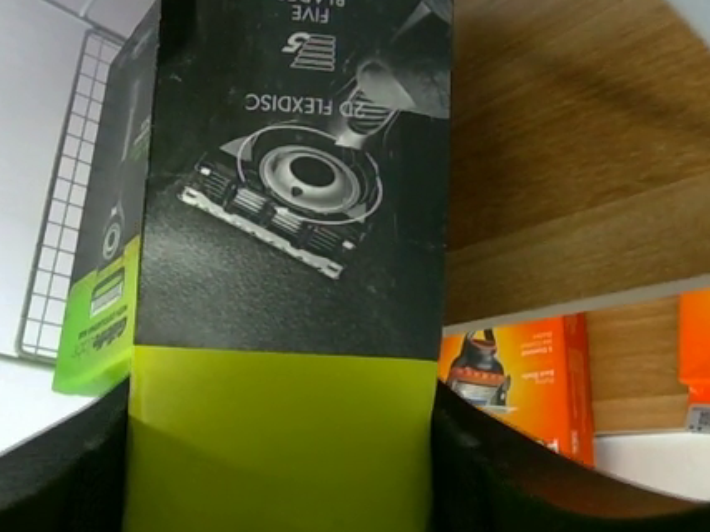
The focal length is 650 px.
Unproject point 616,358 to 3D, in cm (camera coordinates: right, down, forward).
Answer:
(15.4, 5.5, 40.0)

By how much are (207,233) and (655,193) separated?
3.92 inches

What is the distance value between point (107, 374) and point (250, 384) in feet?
0.508

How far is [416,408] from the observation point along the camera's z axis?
106mm

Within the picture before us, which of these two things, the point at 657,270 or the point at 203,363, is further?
the point at 657,270

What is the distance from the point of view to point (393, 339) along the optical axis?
106 mm

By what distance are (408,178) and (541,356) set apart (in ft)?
1.060

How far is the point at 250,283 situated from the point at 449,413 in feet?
0.127

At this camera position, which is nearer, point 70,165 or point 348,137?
point 348,137

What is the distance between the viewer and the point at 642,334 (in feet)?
1.289

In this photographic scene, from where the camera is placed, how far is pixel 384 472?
103 millimetres

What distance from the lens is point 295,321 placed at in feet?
0.340

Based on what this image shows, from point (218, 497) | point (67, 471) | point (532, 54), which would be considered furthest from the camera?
point (532, 54)

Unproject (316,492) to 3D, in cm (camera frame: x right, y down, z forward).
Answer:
(-0.6, 3.5, 10.1)

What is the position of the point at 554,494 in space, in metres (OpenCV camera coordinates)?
(0.022, 0.025, 0.074)

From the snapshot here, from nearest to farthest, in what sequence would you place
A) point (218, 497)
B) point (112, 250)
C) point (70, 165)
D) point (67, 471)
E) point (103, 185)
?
1. point (67, 471)
2. point (218, 497)
3. point (112, 250)
4. point (103, 185)
5. point (70, 165)

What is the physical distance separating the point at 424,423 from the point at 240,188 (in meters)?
0.049

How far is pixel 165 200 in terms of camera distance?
4.14 inches

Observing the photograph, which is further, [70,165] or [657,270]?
[70,165]

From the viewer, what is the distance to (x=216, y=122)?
0.355 feet

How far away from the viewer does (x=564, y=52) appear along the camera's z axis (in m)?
0.180

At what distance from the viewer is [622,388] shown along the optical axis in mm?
393
